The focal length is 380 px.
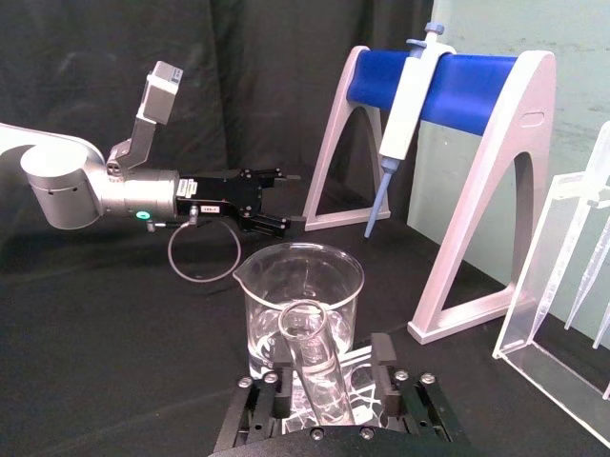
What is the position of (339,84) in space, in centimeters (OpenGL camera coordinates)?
(5.2, 21.1, -54.3)

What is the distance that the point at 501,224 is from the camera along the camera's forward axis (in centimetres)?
80.0

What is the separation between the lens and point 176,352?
365 mm

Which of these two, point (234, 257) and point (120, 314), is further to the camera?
point (234, 257)

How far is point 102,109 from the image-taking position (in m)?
0.730

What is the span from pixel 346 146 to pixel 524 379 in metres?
0.721

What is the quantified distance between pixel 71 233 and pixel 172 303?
26.4 centimetres

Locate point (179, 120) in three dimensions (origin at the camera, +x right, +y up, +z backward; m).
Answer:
(-0.263, 0.231, -0.791)

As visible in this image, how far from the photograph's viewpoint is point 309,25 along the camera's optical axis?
806mm

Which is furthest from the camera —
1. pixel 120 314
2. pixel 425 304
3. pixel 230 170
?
pixel 230 170

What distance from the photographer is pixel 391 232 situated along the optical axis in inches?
24.20

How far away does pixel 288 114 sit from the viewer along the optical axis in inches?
35.07

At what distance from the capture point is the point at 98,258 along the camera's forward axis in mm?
515

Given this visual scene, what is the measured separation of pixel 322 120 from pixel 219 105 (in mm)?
251

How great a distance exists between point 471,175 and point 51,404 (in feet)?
1.350

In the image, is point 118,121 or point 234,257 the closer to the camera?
point 234,257

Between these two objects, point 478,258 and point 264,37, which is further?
point 478,258

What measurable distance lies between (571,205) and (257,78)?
69.8 cm

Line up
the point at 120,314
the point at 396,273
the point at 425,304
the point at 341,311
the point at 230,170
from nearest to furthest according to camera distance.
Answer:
the point at 341,311
the point at 425,304
the point at 120,314
the point at 396,273
the point at 230,170

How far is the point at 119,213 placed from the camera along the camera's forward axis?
41.5 centimetres

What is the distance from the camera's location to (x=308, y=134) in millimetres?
928

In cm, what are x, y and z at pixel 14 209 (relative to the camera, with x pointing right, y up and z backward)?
(-50.4, 3.4, -64.8)

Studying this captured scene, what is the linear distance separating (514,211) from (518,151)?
0.513m
